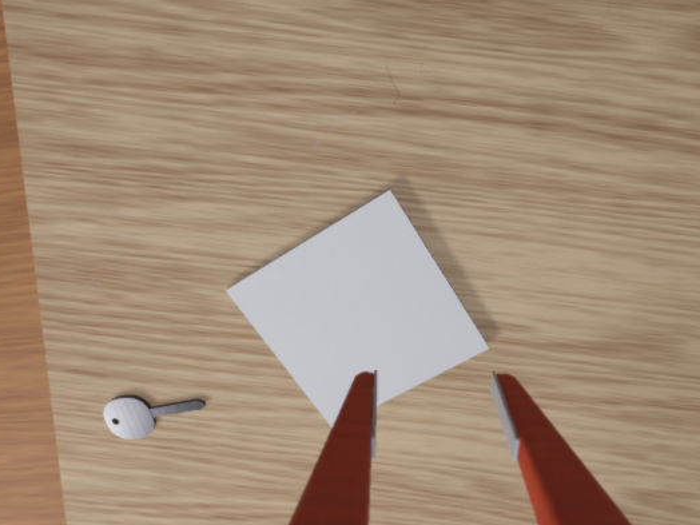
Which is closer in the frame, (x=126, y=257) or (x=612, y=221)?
(x=612, y=221)

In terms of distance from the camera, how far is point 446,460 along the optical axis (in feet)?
0.87

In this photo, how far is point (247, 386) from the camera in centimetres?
26.0

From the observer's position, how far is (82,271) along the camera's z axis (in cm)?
24.5

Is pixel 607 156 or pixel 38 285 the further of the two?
pixel 38 285

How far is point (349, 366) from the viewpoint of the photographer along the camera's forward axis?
246 mm

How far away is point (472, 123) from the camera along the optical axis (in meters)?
0.21

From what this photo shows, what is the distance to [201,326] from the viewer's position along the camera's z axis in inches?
9.85

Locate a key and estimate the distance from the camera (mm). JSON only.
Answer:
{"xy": [142, 414], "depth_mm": 266}

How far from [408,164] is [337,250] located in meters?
0.05

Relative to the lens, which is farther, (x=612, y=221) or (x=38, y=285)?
(x=38, y=285)

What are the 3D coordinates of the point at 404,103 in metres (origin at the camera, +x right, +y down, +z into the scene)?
(0.021, -0.062, 0.209)

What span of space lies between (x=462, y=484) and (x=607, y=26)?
8.60 inches

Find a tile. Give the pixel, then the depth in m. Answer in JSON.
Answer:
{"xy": [360, 307], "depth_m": 0.235}

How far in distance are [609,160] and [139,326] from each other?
0.22 meters

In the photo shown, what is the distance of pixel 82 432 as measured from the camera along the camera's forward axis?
0.28 meters

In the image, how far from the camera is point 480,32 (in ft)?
0.65

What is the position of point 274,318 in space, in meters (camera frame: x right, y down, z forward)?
(-0.034, 0.025, 0.240)

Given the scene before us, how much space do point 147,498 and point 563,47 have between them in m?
0.29
